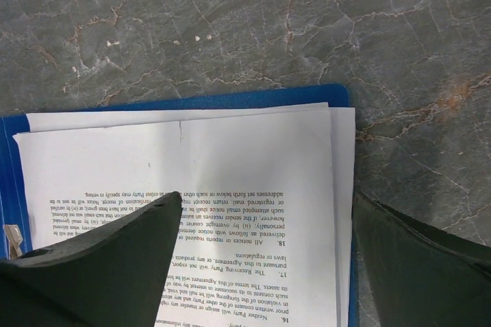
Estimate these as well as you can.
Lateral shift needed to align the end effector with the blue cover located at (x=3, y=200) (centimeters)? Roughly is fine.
left by 20 cm
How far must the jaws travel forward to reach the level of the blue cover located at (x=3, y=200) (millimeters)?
37 mm
